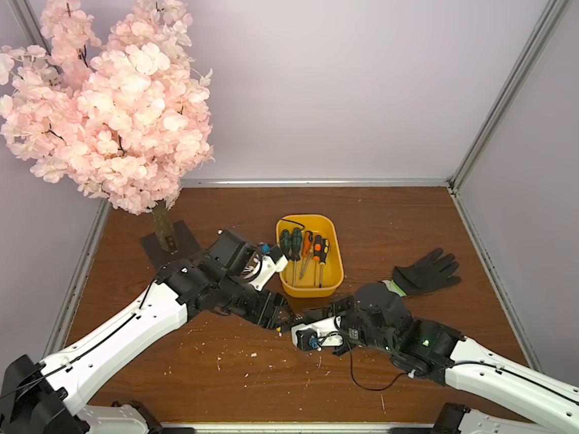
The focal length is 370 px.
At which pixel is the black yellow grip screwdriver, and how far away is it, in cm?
(325, 243), 104.1 cm
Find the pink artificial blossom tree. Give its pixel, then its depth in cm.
(121, 117), 59.1 cm
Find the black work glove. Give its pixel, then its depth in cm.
(435, 270), 100.2 cm
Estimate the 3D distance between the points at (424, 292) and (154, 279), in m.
0.75
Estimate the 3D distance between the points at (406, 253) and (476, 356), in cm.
56.1
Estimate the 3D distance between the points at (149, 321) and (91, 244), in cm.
75.8
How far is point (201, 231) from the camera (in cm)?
110.9
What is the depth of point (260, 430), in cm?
77.9
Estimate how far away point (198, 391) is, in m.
0.83
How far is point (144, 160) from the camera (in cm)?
61.8
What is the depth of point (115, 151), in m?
0.62
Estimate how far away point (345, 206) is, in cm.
119.9
